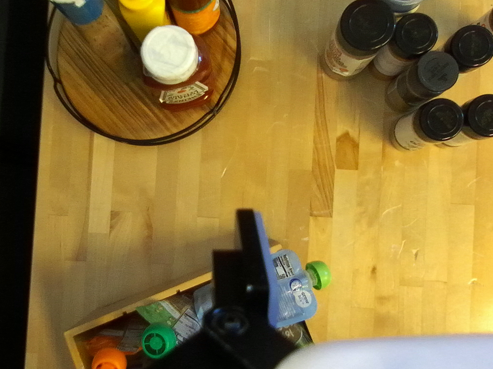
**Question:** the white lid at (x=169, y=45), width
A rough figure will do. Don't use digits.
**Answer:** five centimetres

